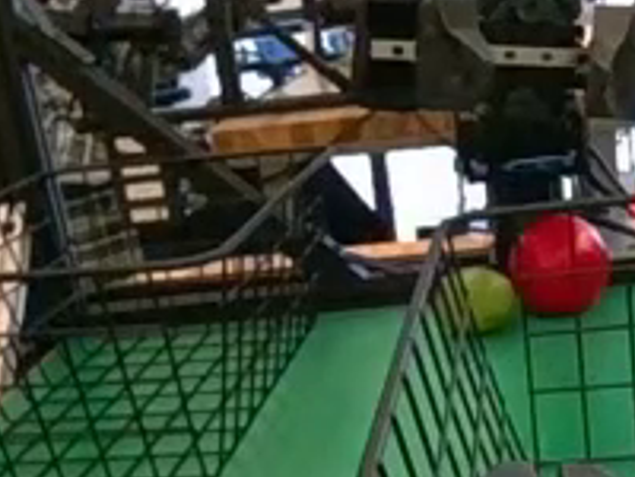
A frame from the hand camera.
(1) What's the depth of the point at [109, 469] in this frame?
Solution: 55.9 cm
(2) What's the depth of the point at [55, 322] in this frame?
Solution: 79.4 cm
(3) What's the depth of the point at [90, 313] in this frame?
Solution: 82.6 cm
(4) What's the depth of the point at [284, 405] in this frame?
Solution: 60.8 cm
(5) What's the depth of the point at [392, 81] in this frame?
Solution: 57.8 cm
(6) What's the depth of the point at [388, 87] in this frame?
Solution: 57.9 cm
